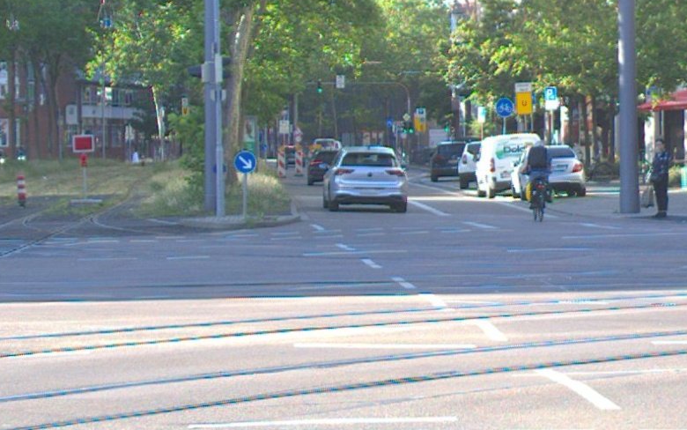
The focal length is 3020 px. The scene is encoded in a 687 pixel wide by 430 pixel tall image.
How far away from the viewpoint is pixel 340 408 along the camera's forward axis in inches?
710

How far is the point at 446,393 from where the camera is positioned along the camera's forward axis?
18.9m

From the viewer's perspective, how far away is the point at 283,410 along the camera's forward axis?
17982 mm

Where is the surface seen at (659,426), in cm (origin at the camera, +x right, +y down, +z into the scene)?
(173, 115, 1651)

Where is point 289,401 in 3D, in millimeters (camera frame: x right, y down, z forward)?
(-331, 1141, 18664)

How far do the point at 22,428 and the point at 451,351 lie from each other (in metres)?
6.12

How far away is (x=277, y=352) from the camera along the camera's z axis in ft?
73.6

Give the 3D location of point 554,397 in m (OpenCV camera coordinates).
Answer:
(1.28, 1.10, 18.31)

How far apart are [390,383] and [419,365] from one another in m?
1.42

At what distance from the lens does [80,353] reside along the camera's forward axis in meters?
22.9

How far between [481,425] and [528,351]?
19.5 feet

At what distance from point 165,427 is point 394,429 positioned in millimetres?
1370

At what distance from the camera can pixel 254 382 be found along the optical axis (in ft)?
65.7

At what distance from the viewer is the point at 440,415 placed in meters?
17.2

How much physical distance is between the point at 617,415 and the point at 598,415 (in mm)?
112

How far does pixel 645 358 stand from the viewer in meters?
21.6

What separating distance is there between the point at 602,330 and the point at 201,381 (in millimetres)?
5395

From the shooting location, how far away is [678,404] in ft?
58.2
